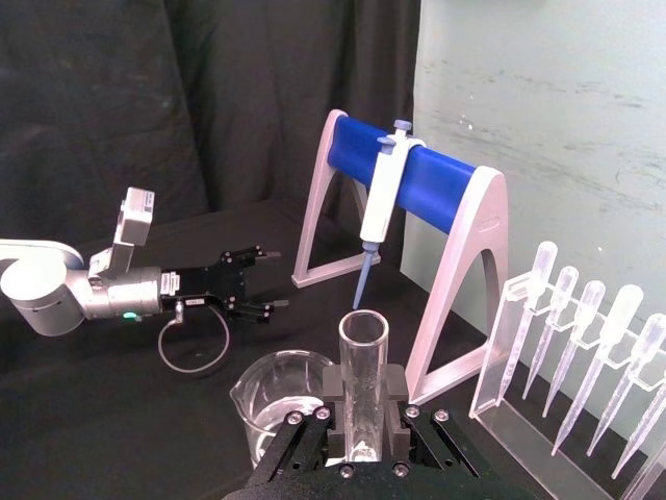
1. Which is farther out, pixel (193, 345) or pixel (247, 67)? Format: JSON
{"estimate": "pixel (247, 67)"}
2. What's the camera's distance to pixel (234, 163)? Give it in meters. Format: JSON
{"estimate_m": 0.897}
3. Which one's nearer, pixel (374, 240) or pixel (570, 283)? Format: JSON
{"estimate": "pixel (570, 283)"}
